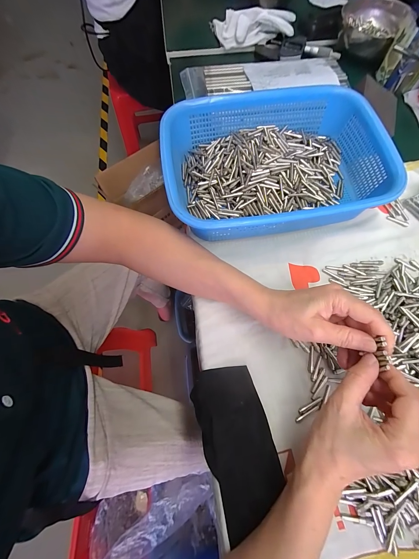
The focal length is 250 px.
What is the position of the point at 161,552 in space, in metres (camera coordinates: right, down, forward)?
(-0.124, 0.718, 0.676)

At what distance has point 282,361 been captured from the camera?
0.928 ft

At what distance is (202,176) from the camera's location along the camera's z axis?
357mm

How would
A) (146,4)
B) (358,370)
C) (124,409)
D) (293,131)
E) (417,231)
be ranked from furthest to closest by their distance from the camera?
1. (146,4)
2. (124,409)
3. (293,131)
4. (417,231)
5. (358,370)

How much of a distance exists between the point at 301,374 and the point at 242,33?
63.1 cm

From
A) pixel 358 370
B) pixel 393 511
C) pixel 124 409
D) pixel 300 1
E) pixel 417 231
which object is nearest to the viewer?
pixel 358 370

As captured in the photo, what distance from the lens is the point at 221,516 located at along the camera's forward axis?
242 mm

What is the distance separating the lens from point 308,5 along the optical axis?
0.557 m

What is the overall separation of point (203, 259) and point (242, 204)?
4.88 inches

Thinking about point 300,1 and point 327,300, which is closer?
point 327,300

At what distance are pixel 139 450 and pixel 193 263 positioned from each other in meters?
0.382

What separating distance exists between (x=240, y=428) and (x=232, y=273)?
0.528 ft

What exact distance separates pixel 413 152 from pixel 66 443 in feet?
2.466

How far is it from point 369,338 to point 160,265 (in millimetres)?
223

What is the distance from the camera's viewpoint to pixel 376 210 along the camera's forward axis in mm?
344

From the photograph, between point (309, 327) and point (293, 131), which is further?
point (293, 131)

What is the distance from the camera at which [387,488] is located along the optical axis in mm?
233

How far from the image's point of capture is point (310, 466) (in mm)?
202

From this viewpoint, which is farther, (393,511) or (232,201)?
(232,201)

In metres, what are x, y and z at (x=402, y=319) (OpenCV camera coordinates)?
(0.226, 0.046, 0.279)

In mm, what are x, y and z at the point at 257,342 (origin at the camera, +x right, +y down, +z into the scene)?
(57, 74, 292)

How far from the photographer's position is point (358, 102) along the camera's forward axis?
32.0 centimetres

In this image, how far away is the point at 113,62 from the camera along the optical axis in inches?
31.94
